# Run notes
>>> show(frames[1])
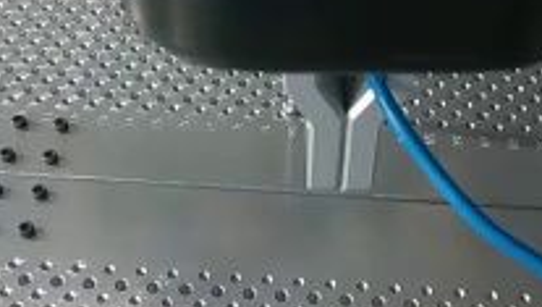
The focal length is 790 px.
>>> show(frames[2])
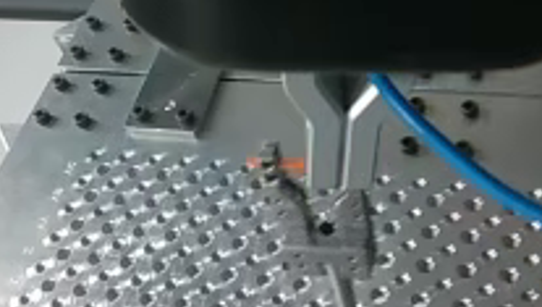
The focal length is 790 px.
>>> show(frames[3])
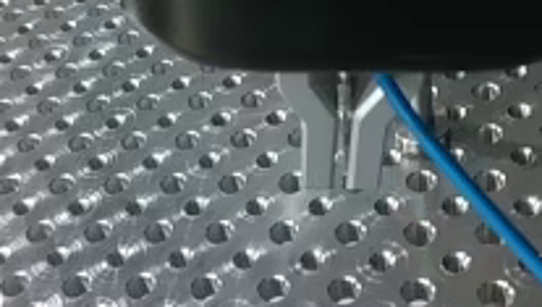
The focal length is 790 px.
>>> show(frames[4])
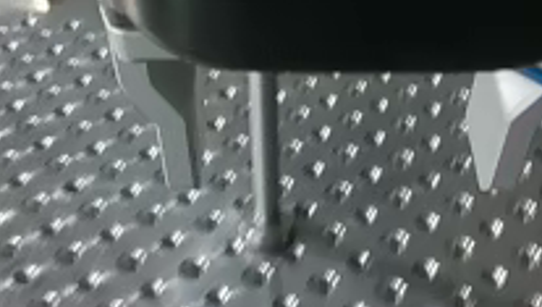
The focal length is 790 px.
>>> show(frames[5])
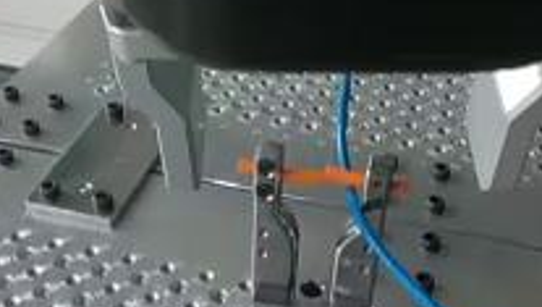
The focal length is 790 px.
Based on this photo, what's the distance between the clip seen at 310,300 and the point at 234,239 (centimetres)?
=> 20.0
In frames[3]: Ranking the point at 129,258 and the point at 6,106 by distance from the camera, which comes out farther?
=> point at 6,106
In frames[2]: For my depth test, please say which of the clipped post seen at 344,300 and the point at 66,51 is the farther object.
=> point at 66,51
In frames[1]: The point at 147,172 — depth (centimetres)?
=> 55.3
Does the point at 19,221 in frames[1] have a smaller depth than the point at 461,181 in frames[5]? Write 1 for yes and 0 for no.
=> 0
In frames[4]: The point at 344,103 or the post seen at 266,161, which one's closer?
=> post seen at 266,161
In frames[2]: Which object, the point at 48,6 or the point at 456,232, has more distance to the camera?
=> point at 48,6
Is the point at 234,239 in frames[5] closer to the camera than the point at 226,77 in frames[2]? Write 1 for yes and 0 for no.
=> 1
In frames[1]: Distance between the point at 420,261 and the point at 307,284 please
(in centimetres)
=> 7.5
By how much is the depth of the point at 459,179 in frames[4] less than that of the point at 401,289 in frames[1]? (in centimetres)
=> 22.5
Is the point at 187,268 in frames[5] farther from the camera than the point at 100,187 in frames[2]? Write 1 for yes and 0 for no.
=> 0
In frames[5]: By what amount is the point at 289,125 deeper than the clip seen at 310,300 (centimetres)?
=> 28.3
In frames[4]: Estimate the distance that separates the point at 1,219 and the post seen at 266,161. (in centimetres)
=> 9.5
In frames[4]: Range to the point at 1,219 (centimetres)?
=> 26.6
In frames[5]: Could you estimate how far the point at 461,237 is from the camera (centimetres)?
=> 41.4
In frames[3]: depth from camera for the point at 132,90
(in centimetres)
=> 30.6
